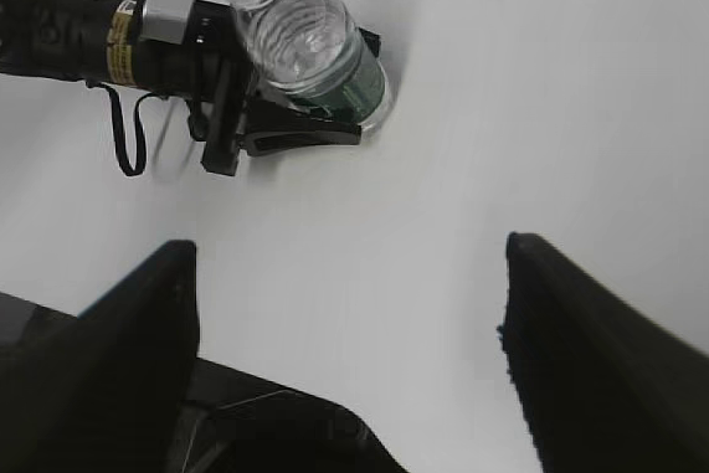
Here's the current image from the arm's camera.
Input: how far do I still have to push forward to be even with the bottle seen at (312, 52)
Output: 20.9 centimetres
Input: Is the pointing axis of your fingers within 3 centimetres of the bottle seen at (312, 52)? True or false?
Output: true
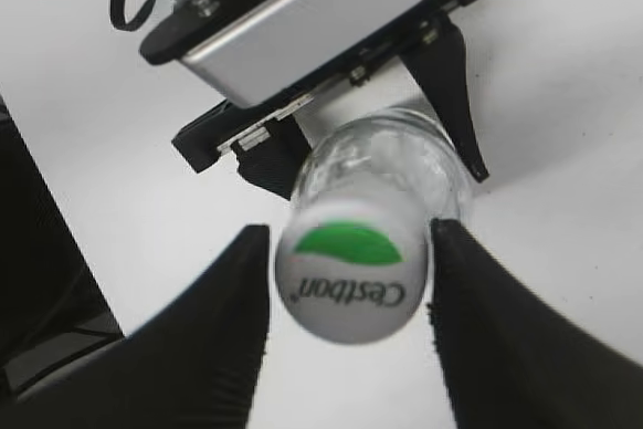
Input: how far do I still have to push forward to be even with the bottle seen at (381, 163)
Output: 3.9 centimetres
